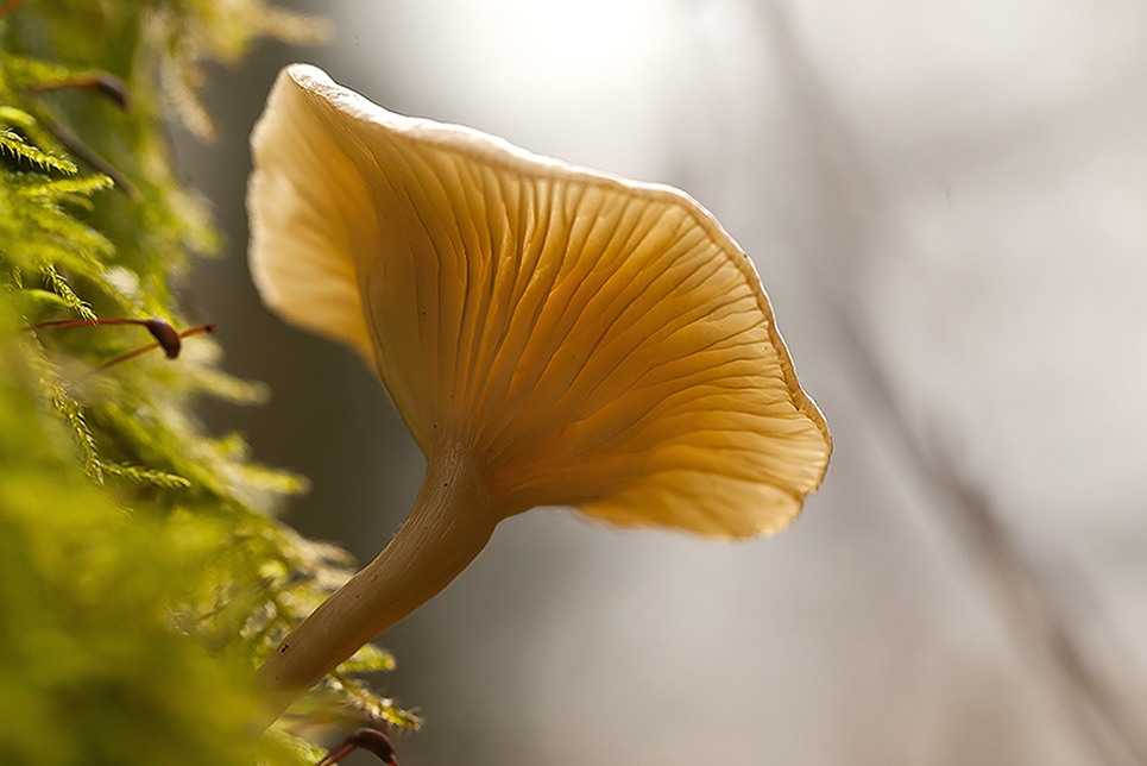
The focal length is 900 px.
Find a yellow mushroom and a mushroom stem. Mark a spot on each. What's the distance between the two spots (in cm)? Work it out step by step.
Yellow mushroom: pixel (518, 345), depth ≈ 4.0 cm
Mushroom stem: pixel (389, 579), depth ≈ 3.7 cm
Gap across the image ≈ 1.1 cm
Depth gap = 4.0 - 3.7 = 0.3 cm
Total distance = √(gap across the image² + depth gap²) = √(1.1² + 0.3²) = 1.1 cm
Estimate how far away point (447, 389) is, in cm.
4.1
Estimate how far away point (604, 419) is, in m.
0.042
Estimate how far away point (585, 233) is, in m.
0.036
